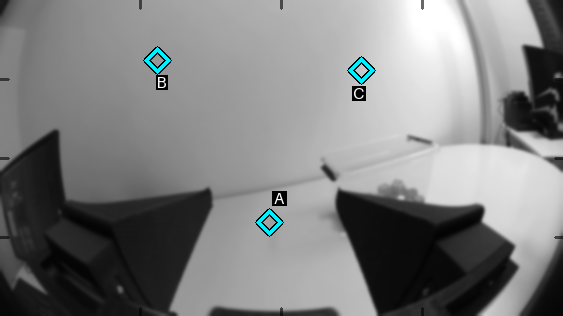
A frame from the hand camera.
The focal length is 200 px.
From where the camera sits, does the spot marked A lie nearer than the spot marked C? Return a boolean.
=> True
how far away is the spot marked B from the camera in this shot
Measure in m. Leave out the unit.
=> 0.687
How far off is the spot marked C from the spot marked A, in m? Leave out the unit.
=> 0.685
